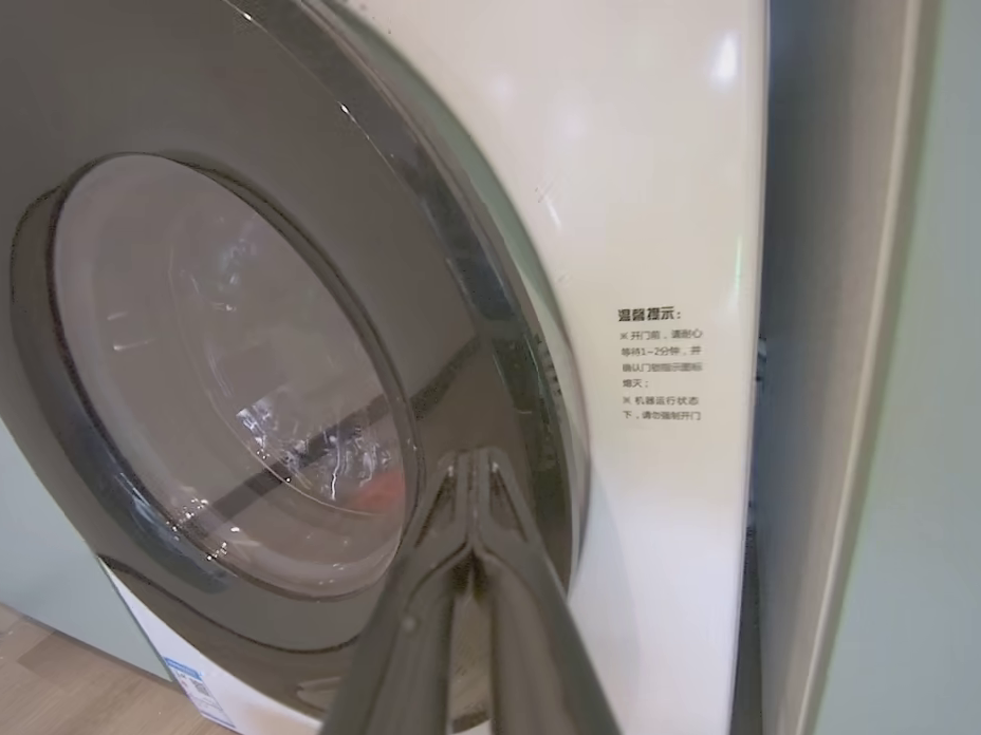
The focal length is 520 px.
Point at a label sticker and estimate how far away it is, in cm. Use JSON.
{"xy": [661, 357], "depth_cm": 19.0}
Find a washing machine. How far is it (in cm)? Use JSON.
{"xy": [346, 239], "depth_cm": 19.0}
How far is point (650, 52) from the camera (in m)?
0.152
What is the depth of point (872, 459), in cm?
18.4
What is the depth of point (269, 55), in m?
0.173
